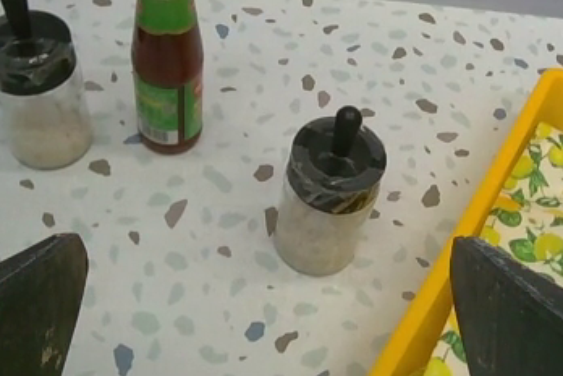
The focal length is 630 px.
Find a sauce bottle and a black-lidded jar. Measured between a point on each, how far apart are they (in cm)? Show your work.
Sauce bottle: pixel (167, 38), depth ≈ 42.6 cm
Black-lidded jar: pixel (335, 159), depth ≈ 39.5 cm
Difference across the image ≈ 13.8 cm
Depth difference = 42.6 - 39.5 = 3.1 cm
Straight-line distance = √(difference across the image² + depth difference²) = √(13.8² + 3.1²) = 14.1 cm
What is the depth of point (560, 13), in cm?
74.6
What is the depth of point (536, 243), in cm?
47.5
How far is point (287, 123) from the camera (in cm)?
55.6
